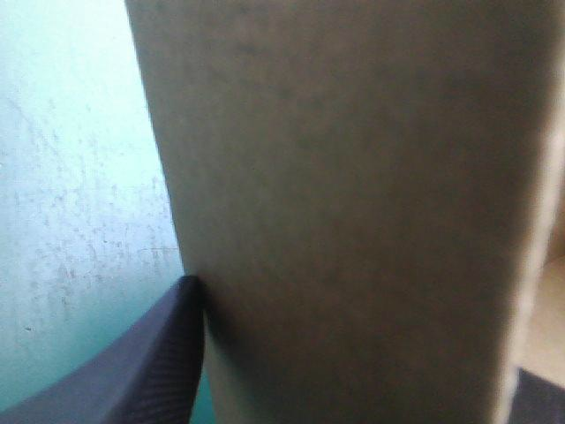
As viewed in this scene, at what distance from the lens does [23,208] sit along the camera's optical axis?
327 mm

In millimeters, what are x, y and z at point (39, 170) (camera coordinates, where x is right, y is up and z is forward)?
(-186, 15, 342)

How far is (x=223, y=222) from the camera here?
0.094 meters

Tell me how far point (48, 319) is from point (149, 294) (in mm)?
71

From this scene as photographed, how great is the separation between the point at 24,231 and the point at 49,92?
123 mm

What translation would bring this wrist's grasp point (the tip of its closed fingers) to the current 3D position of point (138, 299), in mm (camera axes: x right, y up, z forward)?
(-111, -53, 221)

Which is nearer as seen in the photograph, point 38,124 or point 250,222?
point 250,222

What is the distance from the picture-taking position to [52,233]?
13.00 inches

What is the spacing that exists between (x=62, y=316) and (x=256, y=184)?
29.2 cm

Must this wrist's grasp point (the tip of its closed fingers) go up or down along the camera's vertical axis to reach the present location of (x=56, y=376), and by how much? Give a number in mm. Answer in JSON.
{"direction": "down", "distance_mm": 95}

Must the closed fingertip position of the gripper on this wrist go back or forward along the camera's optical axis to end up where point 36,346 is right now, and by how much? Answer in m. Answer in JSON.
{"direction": "forward", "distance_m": 0.179}

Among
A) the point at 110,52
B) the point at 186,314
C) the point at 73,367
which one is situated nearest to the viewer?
the point at 186,314

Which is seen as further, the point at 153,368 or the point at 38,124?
the point at 38,124

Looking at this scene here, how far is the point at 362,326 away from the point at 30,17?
1.410ft

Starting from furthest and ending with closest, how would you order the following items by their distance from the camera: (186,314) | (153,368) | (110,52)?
(110,52), (186,314), (153,368)

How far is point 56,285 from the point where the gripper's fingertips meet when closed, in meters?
0.259

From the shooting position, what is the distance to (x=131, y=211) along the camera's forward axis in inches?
14.33

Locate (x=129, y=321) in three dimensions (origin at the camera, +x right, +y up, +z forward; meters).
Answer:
(-0.113, -0.100, 0.332)

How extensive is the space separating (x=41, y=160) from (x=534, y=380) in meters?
0.362

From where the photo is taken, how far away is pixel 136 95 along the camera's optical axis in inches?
16.06

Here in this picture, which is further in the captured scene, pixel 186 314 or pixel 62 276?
pixel 62 276

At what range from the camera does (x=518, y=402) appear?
61mm

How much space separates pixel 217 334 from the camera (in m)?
0.116

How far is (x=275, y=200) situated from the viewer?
77 mm

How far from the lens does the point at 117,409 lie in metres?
0.063

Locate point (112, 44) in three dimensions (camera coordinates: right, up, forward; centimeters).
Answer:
(-15.7, 13.8, 41.6)

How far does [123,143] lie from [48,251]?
110 mm
